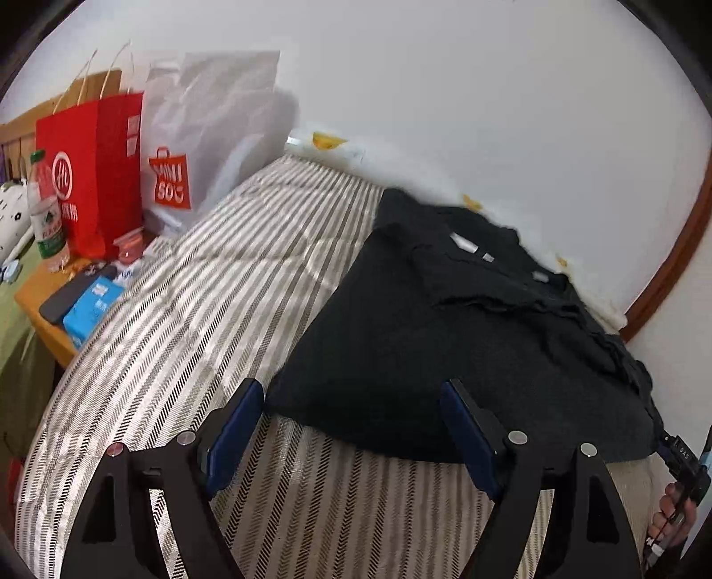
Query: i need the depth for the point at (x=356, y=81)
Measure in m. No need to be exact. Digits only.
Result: 0.33
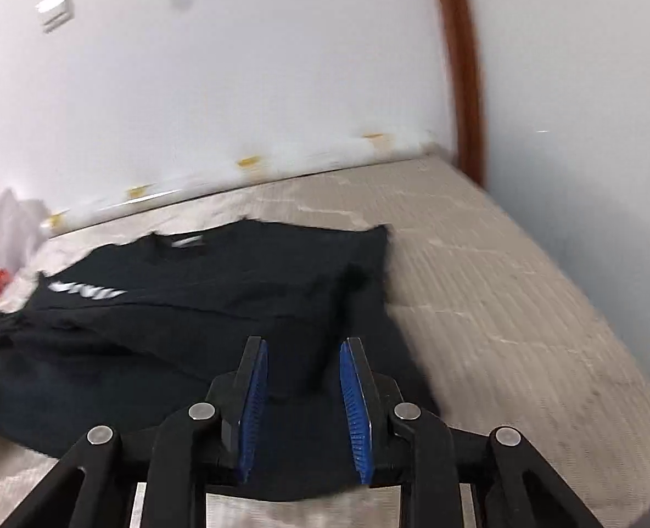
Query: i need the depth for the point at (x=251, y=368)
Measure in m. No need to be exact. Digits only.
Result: 0.10
